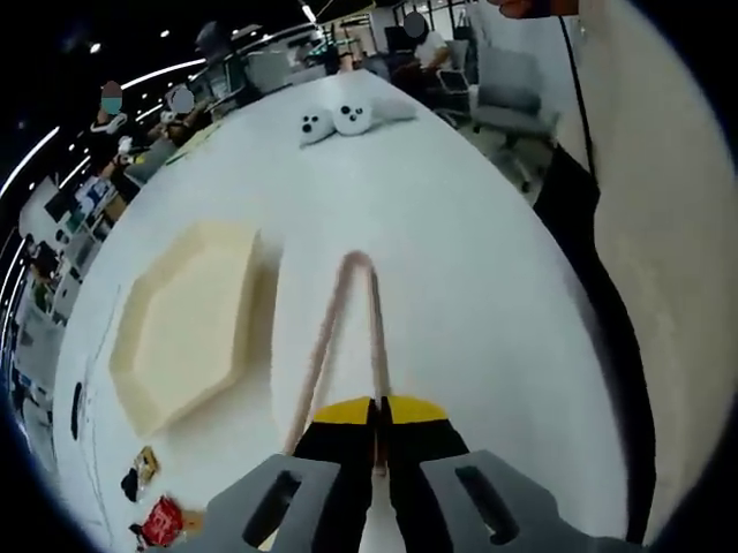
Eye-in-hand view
[request] the depth at the spot at (412, 292), in centimeters? Return JSON.
[reply] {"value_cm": 15.9}
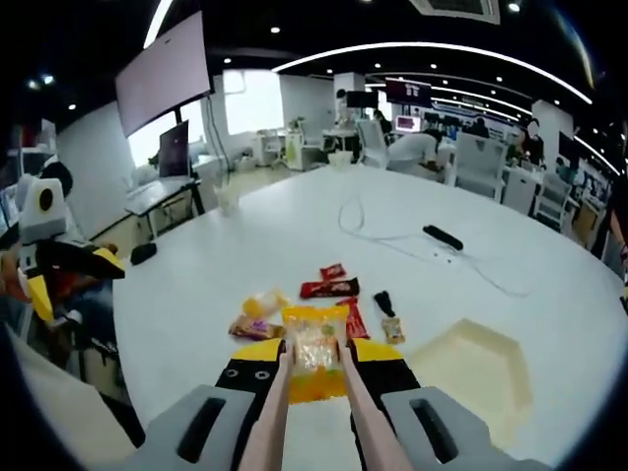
[request] the depth at the spot at (225, 131), in centimeters? Return JSON.
[reply] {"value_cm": 413.7}
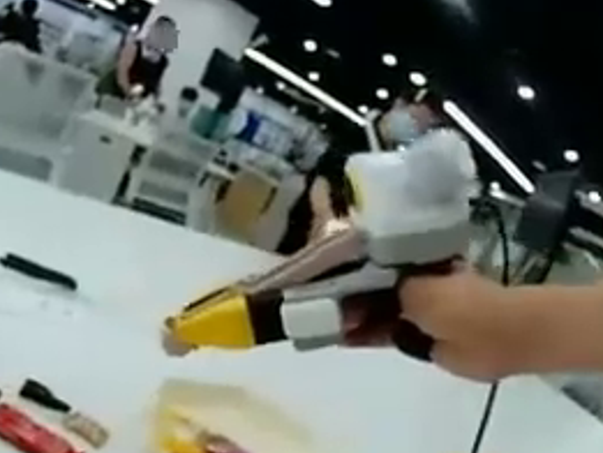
[request] the depth at the spot at (340, 116), in centimeters? Return JSON.
[reply] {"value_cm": 536.3}
